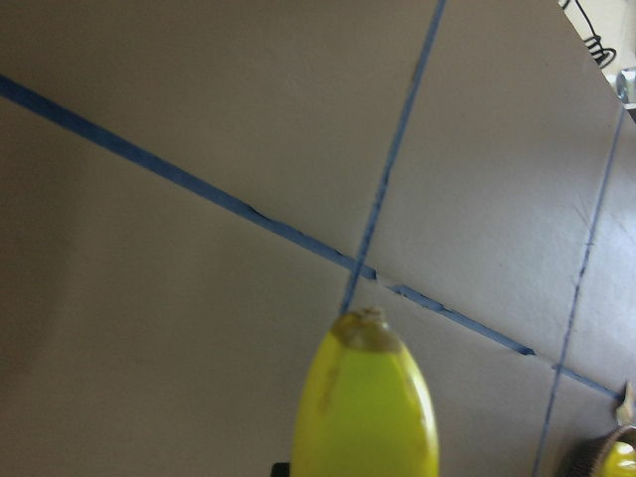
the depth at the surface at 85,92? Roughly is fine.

The camera sees the surface at 85,92 at a depth of 26 cm.

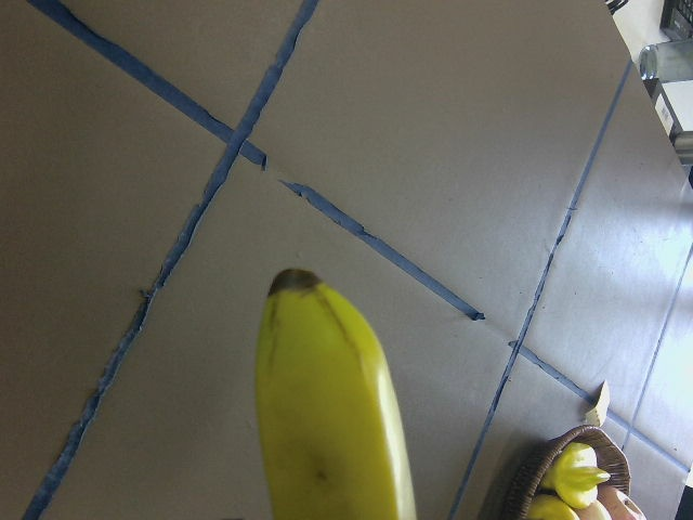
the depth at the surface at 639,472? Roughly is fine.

The camera sees the surface at 639,472 at a depth of 86 cm.

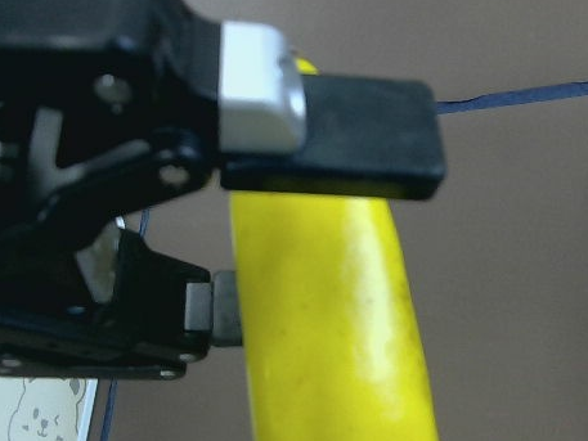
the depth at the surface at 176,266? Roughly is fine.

The camera sees the surface at 176,266 at a depth of 20 cm.

